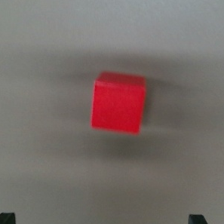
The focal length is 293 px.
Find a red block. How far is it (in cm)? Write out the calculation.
Location: (120, 102)
Endpoints: (92, 99), (144, 106)
Size in the image = sqrt((144 - 92)^2 + (106 - 99)^2) = 52 px
True size ≈ 5.0 cm
Distance from the camera = focal length * true size / size in the image = 293 * 5.0 / 52 = 28.2 cm
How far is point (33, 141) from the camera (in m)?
0.352
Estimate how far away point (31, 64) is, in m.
0.322
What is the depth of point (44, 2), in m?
0.300
